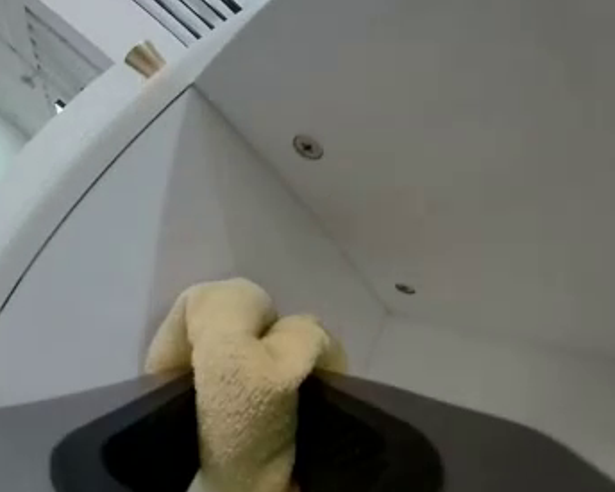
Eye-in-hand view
The z-distance from the camera to point (x=179, y=20) is 1580 millimeters.
The distance from the cloth seen at (x=242, y=383) to point (x=354, y=408) is 31 millimeters.
distance from point (x=59, y=235) to point (x=145, y=188) is roughly 40 millimeters
The estimated depth of the cloth seen at (x=242, y=383) from the camera is 69 millimeters.
The distance separating point (x=260, y=93) and point (x=179, y=20) is roughly 2454 millimeters.
distance from point (x=42, y=303) to point (x=442, y=186) is roughly 160 millimeters
The camera sees point (x=42, y=303) at a depth of 70 millimeters.
The distance between the lens and point (x=354, y=408) is 66 millimeters.
